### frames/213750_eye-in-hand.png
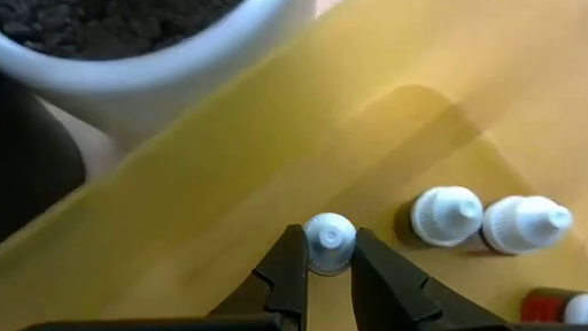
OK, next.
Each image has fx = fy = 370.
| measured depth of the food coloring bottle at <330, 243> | 3.9 inches |
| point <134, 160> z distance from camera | 3.7 inches |
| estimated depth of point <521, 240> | 4.0 inches |
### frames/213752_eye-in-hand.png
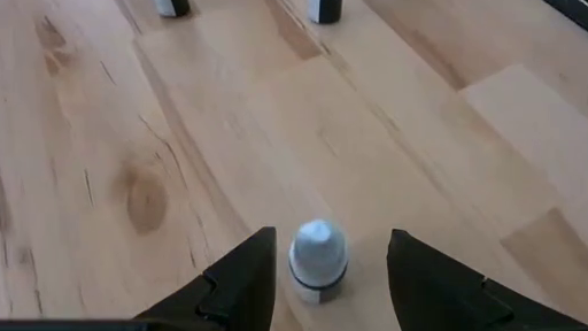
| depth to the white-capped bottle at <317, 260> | 4.2 inches |
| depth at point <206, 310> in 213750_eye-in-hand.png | 5.4 inches |
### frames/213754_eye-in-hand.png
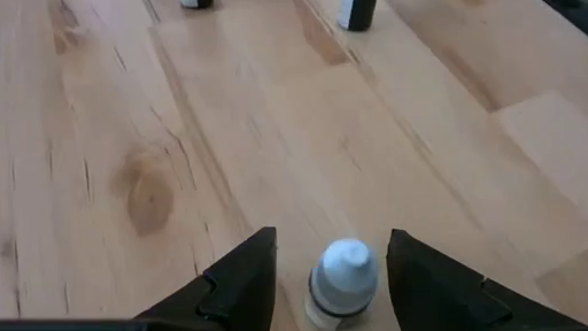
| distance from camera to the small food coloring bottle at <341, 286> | 3.6 inches |
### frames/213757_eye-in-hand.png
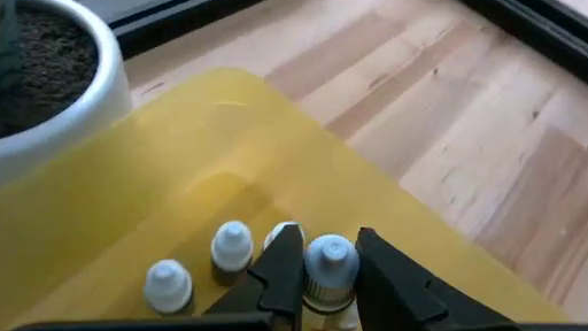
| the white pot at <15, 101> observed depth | 5.4 inches |
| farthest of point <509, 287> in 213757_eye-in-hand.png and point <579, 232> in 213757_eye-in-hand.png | point <579, 232> in 213757_eye-in-hand.png |
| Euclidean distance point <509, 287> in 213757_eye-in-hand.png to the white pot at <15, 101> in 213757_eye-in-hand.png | 10.0 inches |
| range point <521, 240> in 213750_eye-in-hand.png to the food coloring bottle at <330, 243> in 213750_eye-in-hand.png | 2.1 inches |
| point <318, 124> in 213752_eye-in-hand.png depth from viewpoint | 7.5 inches |
